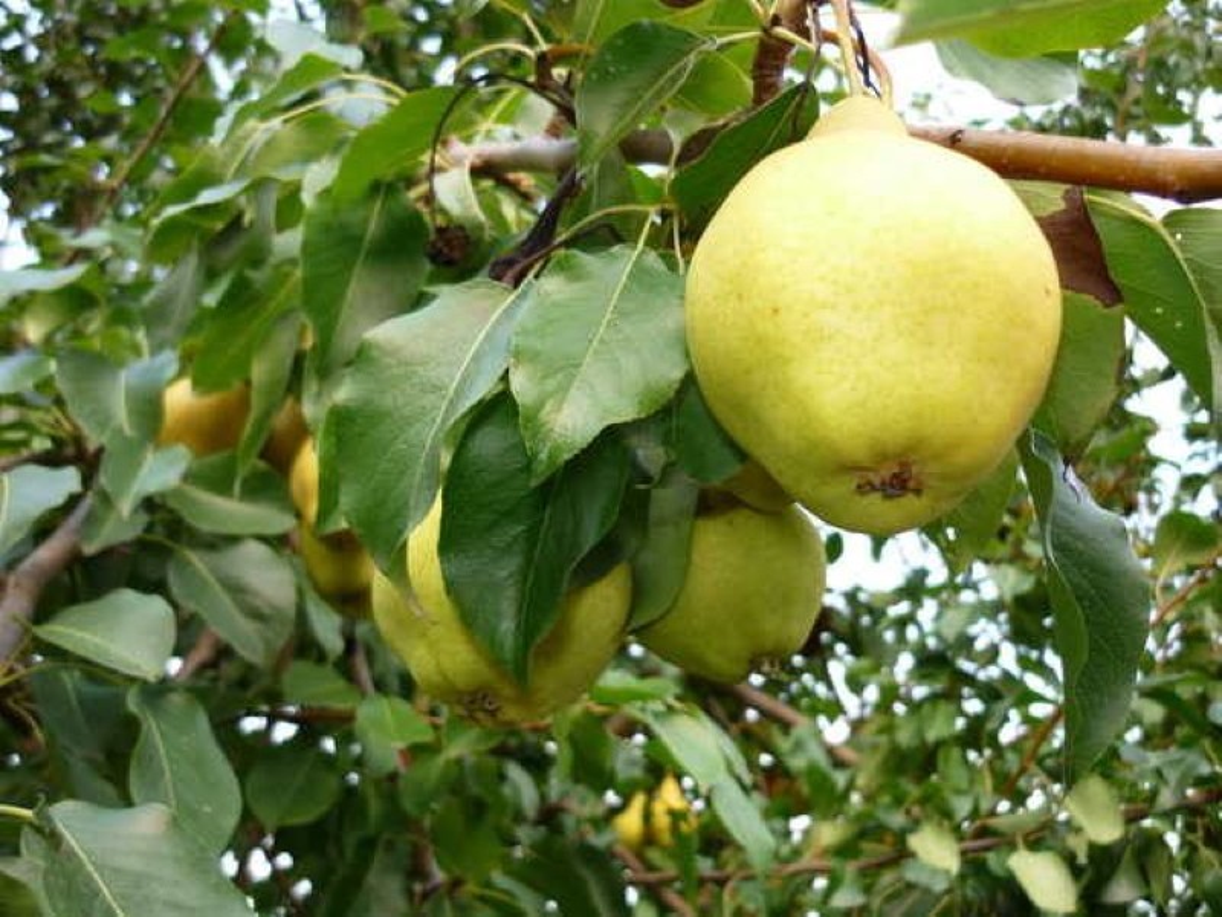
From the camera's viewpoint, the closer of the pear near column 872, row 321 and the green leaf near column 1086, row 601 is the pear.
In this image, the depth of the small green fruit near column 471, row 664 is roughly 70.8cm.
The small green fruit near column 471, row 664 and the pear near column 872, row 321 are 20.2cm apart.
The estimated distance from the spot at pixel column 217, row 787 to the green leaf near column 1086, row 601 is 30.4cm.
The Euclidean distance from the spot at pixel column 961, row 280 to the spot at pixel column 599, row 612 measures 18.3cm.
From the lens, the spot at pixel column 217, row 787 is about 80.9cm away.
